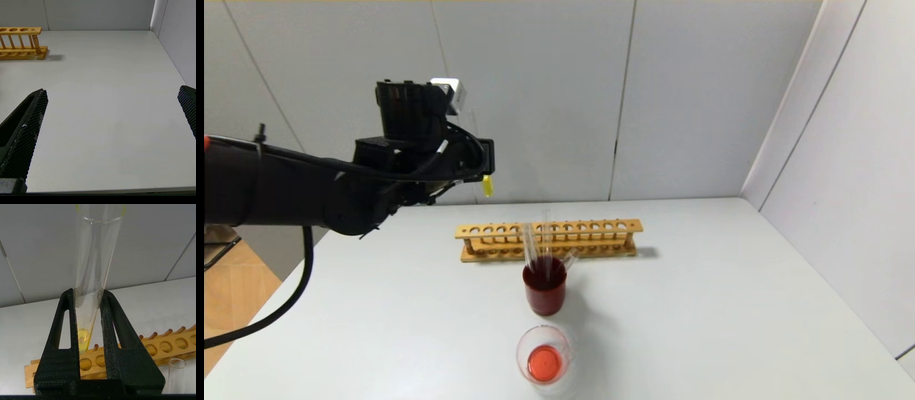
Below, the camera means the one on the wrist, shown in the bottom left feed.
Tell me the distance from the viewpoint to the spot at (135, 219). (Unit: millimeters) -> 346 mm
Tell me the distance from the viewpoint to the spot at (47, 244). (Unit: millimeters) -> 337 mm
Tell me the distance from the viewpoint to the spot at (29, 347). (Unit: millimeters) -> 392 mm
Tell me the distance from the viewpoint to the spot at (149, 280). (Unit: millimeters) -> 528 mm
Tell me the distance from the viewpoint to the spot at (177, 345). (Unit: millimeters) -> 350 mm
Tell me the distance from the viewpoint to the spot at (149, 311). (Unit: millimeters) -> 481 mm
